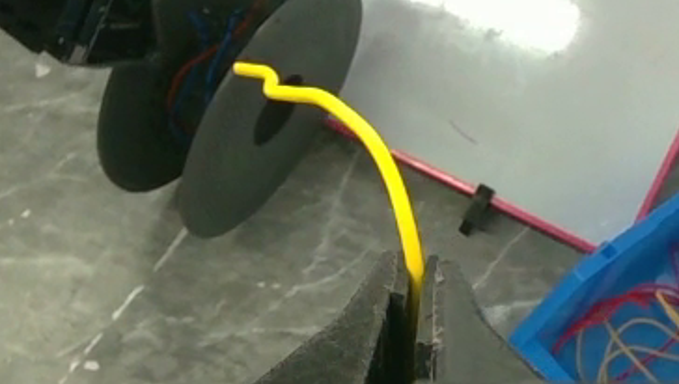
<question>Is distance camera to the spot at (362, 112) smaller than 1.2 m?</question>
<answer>Yes</answer>
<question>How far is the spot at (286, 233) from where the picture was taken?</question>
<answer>0.621 m</answer>
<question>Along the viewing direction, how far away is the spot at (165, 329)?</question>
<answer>0.570 m</answer>
